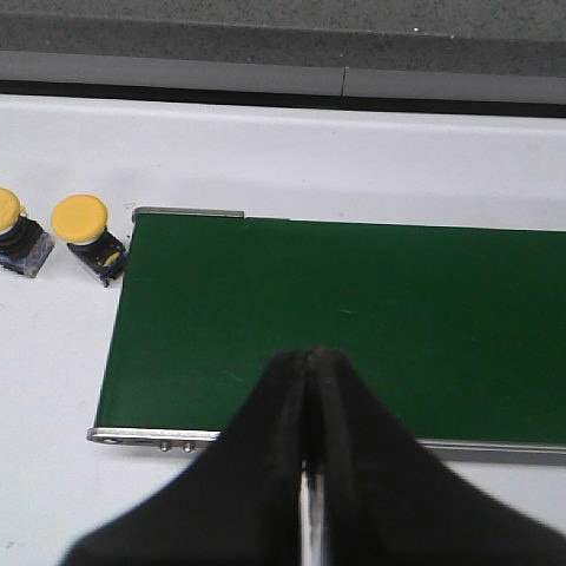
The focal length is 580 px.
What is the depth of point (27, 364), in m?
0.424
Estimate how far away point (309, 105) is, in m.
0.552
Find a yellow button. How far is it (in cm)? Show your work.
Position in the image: (80, 215)
Endpoints: (52, 219), (106, 219)
Size in pixels = 106 − 52 = 54 px
Real size ≈ 3.6 cm
Depth = focal length × real size / size in pixels = 580 × 3.6 / 54 = 38.7 cm
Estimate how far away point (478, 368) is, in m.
0.364
